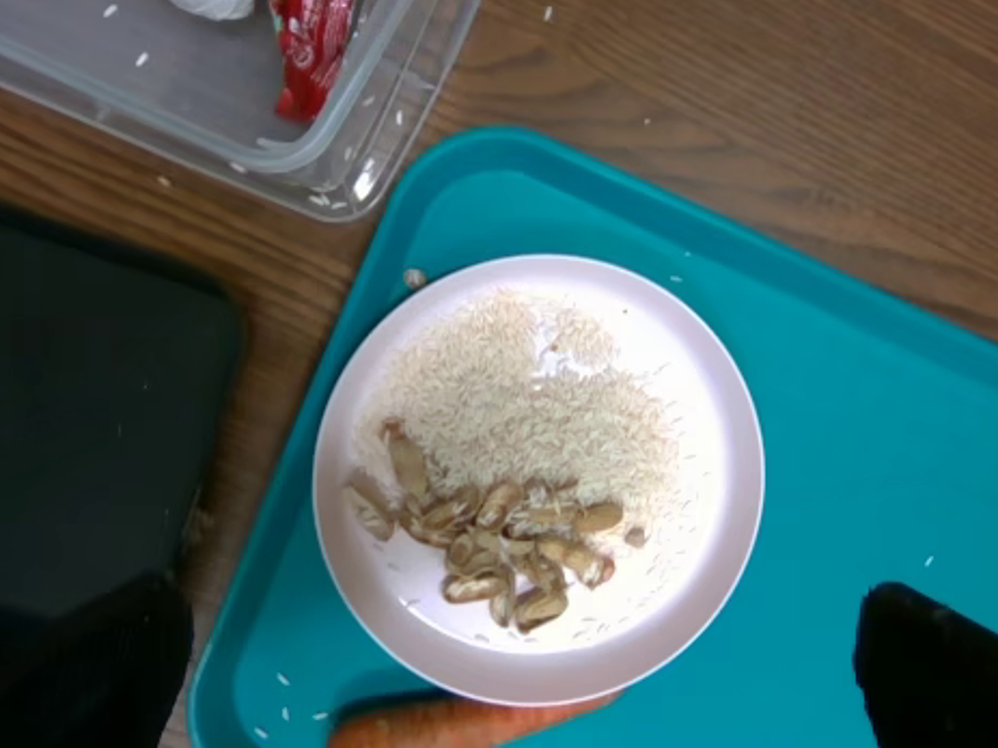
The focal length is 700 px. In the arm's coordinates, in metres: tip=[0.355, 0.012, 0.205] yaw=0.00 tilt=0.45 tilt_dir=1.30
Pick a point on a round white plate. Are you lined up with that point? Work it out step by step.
Round white plate: at (632, 621)
Going straight down, the gripper lands at: (461, 432)
Offset right in the picture ≈ 0.075 m
Offset up in the picture ≈ -0.084 m
Picture right, in the arm's axes = (cos(yaw), sin(yaw)) = (cos(0.00), sin(0.00)) = (1.000, 0.000)
Picture up, in the arm's axes = (-sin(yaw), cos(yaw)) = (0.000, 1.000)
Move = offset right * picture right + offset up * picture up = 0.075 * (1.000, 0.000) + (-0.084) * (0.000, 1.000) = (0.075, -0.084) m
New position = tip + move = (0.355, 0.012) + (0.075, -0.084) = (0.430, -0.072) m
Distance to move = sqrt(0.075^2 + (-0.084)^2) = 0.113 m
Lined up (within 0.02 m)? 0.113 >= 0.02, so no
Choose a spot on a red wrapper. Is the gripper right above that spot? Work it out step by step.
Red wrapper: at (311, 37)
Going straight down, the gripper lands at: (461, 432)
Offset right in the picture ≈ -0.056 m
Offset up in the picture ≈ 0.144 m
Picture right, in the arm's axes = (cos(yaw), sin(yaw)) = (cos(0.00), sin(0.00)) = (1.000, 0.000)
Picture up, in the arm's axes = (-sin(yaw), cos(yaw)) = (0.000, 1.000)
Move = offset right * picture right + offset up * picture up = -0.056 * (1.000, 0.000) + 0.144 * (0.000, 1.000) = (-0.056, 0.144) m
New position = tip + move = (0.355, 0.012) + (-0.056, 0.144) = (0.299, 0.156) m
Distance to move = sqrt((-0.056)^2 + 0.144^2) = 0.155 m
Lined up (within 0.02 m)? 0.155 >= 0.02, so no
